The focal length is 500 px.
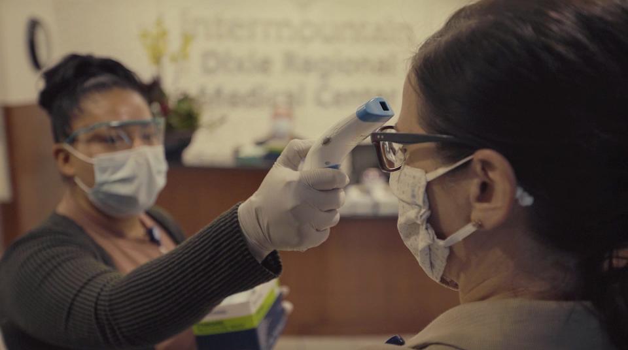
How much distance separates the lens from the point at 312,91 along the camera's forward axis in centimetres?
454

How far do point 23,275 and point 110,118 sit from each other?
51 centimetres

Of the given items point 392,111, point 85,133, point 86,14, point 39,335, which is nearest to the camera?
point 392,111

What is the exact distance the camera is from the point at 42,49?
148 inches

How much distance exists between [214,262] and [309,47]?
3785 mm

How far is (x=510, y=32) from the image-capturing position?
63 cm

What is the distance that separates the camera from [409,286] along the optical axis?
117 inches

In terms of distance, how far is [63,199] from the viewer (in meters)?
1.46

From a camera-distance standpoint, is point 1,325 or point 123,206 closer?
point 1,325

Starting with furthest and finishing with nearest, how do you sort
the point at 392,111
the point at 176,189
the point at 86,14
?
the point at 86,14 → the point at 176,189 → the point at 392,111

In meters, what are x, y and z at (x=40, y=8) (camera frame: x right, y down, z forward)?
(-2.13, -1.30, 3.93)

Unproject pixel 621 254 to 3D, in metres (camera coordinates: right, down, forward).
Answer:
(0.47, 0.12, 0.77)

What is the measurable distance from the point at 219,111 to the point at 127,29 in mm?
1063

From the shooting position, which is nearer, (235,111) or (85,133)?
(85,133)

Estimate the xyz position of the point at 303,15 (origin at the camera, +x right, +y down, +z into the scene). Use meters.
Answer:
(-0.09, -1.40, 4.42)

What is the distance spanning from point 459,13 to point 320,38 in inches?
152

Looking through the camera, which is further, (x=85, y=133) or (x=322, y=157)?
(x=85, y=133)

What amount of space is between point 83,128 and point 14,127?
75.0 inches

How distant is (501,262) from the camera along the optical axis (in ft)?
2.42

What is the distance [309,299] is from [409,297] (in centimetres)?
60

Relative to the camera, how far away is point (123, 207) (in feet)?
4.86

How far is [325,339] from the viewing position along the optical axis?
3.03 meters

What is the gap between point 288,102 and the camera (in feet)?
14.9
